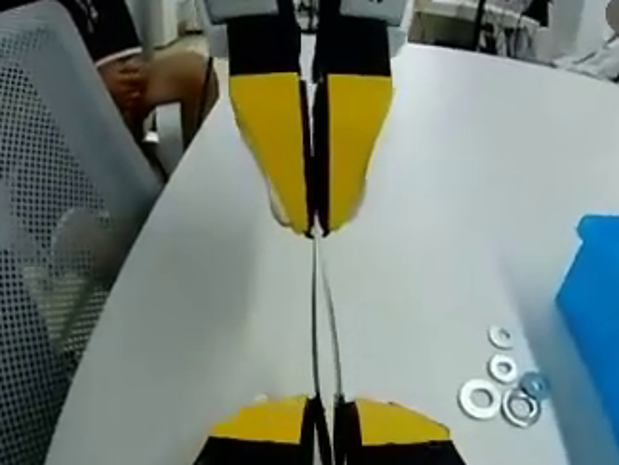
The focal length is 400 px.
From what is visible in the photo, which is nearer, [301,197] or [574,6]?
[301,197]

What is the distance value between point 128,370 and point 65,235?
4.59 inches

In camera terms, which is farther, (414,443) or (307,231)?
(307,231)

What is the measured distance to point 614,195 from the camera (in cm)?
29.1

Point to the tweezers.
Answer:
(322, 313)

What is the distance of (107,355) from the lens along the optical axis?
0.164 metres

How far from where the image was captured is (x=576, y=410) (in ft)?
0.461

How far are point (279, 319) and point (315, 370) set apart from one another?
0.112 feet

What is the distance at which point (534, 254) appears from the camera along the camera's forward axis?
8.97 inches

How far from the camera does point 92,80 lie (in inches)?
8.81

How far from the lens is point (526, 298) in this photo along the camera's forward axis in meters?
0.199

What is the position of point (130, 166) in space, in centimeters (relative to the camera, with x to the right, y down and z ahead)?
(-12.4, -4.4, 25.6)

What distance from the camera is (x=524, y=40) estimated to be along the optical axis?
6.339 feet

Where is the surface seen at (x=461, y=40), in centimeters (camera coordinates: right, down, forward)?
(88.5, -112.7, 205.6)

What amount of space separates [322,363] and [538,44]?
8.037 feet

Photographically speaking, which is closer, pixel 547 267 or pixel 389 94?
pixel 389 94

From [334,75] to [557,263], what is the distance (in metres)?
0.196

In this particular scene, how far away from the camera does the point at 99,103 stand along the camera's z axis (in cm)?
23.1
